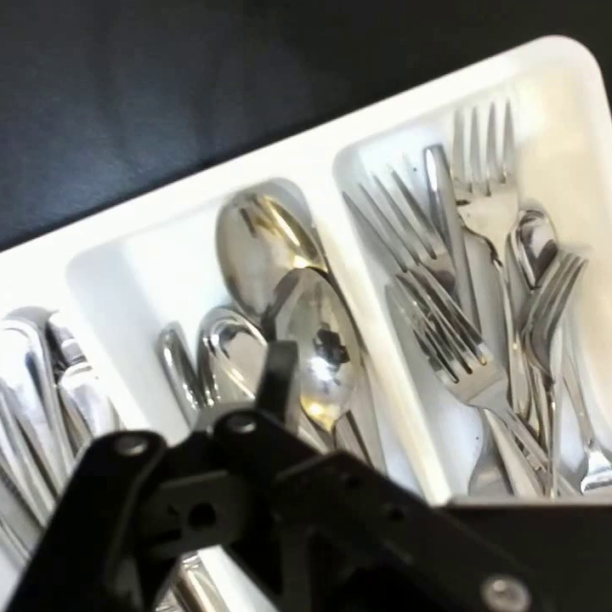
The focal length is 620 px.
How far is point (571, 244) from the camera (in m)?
0.254
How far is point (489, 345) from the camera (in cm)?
27.4
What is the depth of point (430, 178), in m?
0.250
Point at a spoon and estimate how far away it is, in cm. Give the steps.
Location: (267, 245)
Edges: (223, 277), (298, 220)
Size in the image = √((298 − 223)² + (277 − 220)²) = 94 px
Physical size ≈ 3.7 cm
Depth = focal length × physical size ÷ size in the image = 620 × 3.7 ÷ 94 = 24.4 cm
